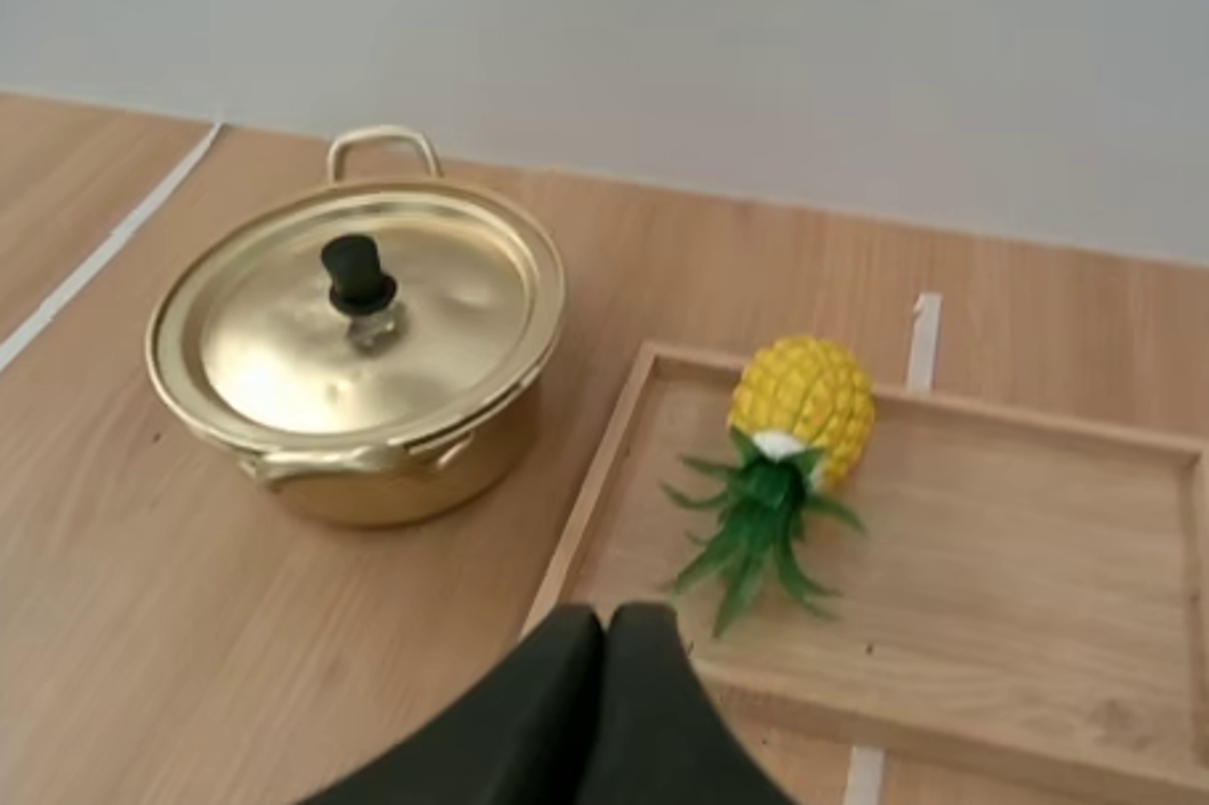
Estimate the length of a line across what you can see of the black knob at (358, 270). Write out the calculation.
Actual size ≈ 3.3 cm
Edge pixels: (351, 236), (367, 314)
Size in the image = √((367 − 351)² + (314 − 236)²) = 80 px
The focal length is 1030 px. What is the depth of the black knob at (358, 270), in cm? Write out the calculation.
Distance from the camera = focal length × actual size / size in the image = 1030 × 3.3 / 80 = 42.5 cm
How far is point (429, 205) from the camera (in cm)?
48.2
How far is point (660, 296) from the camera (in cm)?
54.5
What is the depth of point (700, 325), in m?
0.53
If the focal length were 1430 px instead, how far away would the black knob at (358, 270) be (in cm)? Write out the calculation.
Distance from the camera = focal length × actual size / size in the image = 1430 × 3.3 / 80 = 59.0 cm
